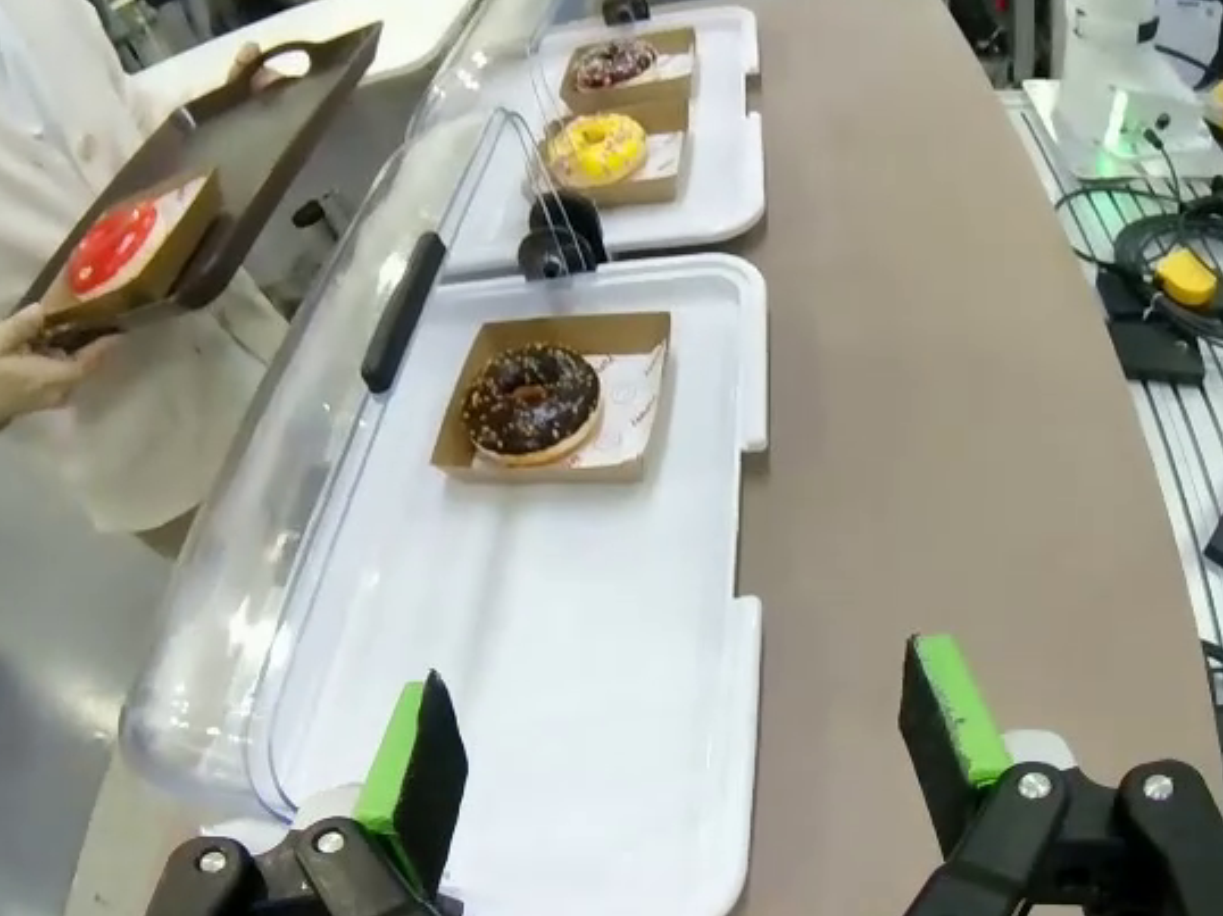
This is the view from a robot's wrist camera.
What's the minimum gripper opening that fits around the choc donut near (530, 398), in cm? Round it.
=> 9 cm, roughly.
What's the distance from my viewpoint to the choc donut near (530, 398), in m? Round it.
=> I'd say 0.53 m.
